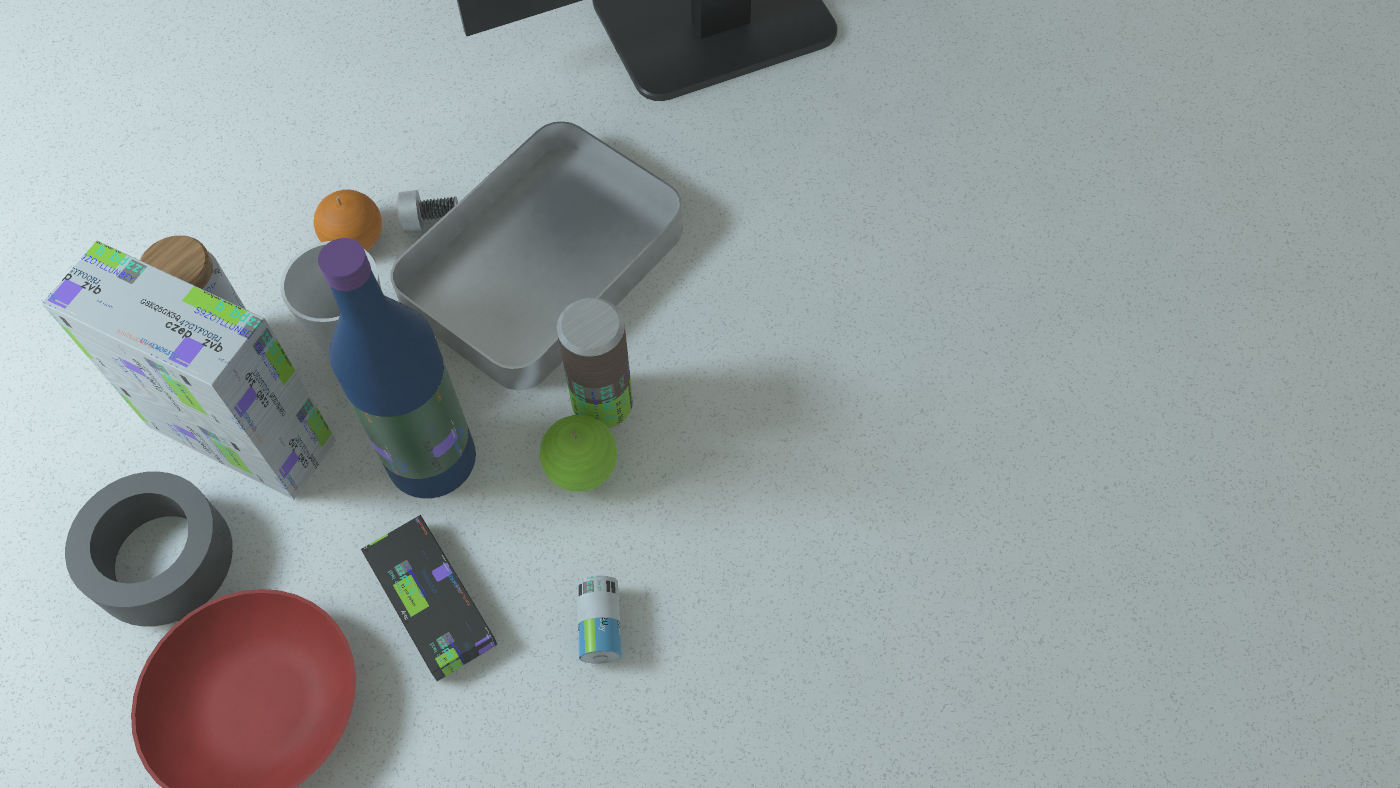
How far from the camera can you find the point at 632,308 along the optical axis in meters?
1.151

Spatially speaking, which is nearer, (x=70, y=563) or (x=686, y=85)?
(x=70, y=563)

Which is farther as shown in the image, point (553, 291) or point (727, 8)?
point (727, 8)

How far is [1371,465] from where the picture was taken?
3.522ft

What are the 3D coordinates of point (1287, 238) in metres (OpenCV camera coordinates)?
(0.547, -0.145, 1.184)

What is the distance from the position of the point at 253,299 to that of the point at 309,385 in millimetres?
110

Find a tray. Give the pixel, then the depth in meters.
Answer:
(537,250), 1.178 meters

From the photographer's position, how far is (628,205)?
3.943 ft

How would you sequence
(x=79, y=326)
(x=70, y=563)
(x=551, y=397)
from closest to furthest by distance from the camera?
(x=79, y=326) < (x=70, y=563) < (x=551, y=397)

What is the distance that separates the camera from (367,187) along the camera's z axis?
1.217 meters

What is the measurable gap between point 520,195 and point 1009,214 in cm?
46.3

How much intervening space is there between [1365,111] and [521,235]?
0.837m

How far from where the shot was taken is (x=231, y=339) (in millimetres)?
904

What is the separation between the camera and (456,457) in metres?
1.031

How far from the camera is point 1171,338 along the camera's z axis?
113.3 cm

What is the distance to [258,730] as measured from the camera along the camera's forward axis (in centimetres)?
96.9

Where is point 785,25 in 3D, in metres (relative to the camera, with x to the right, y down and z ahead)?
(0.087, -0.377, 1.299)

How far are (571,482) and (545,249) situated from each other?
10.15 inches

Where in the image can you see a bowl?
(244, 694)
